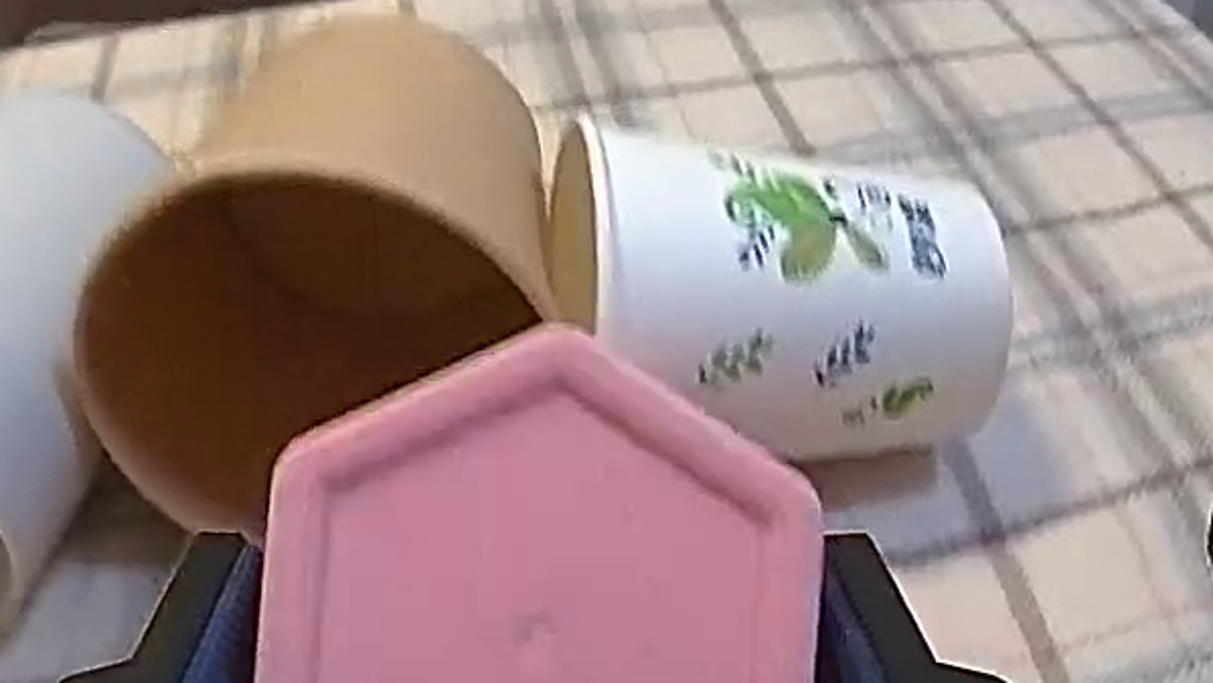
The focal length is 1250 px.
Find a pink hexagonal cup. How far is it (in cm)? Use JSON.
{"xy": [539, 657], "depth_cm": 9.8}
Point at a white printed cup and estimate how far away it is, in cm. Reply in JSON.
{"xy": [786, 288], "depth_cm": 21.1}
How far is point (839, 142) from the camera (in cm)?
34.7
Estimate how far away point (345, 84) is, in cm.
22.8
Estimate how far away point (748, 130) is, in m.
0.354
